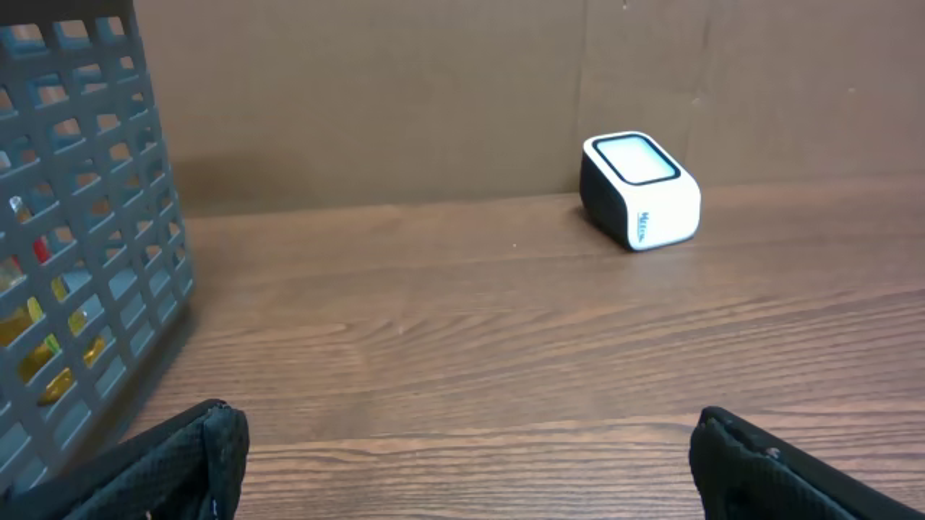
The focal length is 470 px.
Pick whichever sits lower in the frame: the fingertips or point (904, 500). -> Point (904, 500)
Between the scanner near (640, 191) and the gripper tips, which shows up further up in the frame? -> The scanner near (640, 191)
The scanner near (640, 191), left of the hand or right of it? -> Right
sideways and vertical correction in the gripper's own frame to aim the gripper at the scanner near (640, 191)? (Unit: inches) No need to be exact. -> 7 inches right, 3 inches down
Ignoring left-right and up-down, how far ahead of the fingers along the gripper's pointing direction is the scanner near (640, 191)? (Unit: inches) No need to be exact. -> About 15 inches
